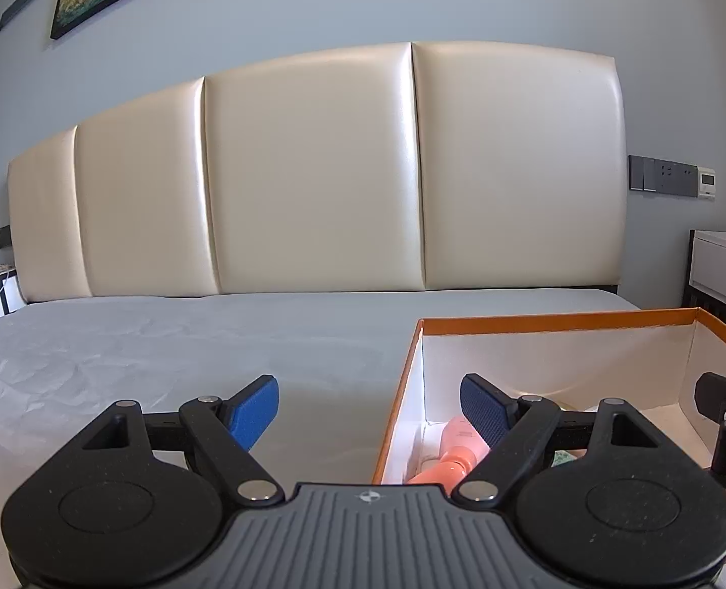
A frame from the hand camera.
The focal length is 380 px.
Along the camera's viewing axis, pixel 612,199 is 654 millimeters out.
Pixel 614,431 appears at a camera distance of 80 millimeters.
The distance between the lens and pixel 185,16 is 698 millimeters.
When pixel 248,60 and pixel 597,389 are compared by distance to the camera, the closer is pixel 597,389.
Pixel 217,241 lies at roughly 792 millimeters from the camera.
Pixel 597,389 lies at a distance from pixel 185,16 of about 1139 millimeters.
